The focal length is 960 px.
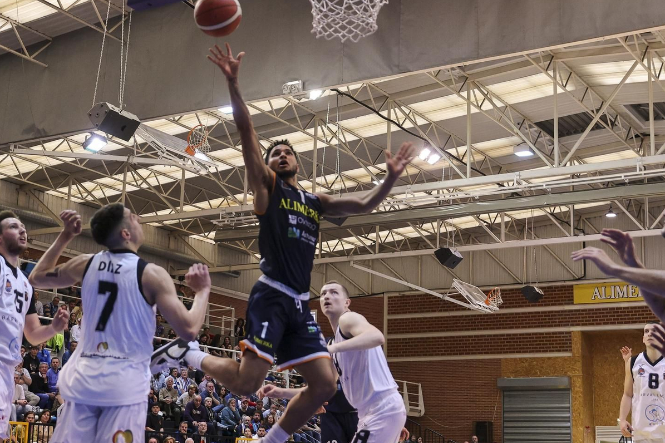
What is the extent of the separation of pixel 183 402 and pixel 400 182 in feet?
34.1

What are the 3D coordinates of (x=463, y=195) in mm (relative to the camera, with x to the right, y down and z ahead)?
(3405, -678, 25259)

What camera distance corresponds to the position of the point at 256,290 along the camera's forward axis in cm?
558

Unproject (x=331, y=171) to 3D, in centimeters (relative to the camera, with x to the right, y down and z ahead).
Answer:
(-4, -149, 2834)

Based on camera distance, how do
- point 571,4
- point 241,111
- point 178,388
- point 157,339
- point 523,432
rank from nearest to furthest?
point 241,111 < point 571,4 < point 178,388 < point 157,339 < point 523,432

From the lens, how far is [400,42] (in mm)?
17331

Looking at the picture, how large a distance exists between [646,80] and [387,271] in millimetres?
17634

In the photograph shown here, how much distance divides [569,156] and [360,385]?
1426 centimetres

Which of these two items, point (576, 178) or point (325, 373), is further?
point (576, 178)

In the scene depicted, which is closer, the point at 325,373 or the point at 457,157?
the point at 325,373

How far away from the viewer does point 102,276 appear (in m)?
5.13

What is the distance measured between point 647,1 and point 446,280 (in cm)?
2371

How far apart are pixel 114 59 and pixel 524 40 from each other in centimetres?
910

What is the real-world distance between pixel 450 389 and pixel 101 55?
22.7 m

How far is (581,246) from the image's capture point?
34837 millimetres

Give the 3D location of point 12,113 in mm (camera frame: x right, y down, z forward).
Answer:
(-7300, -2457, 21615)

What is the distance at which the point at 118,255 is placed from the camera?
17.2ft

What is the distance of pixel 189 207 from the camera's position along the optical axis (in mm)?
32255

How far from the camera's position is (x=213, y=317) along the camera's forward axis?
119ft

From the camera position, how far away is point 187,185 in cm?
3082

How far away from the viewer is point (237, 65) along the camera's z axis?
16.8 feet

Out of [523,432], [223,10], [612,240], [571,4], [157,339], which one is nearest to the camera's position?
[612,240]

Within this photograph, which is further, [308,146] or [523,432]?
[523,432]
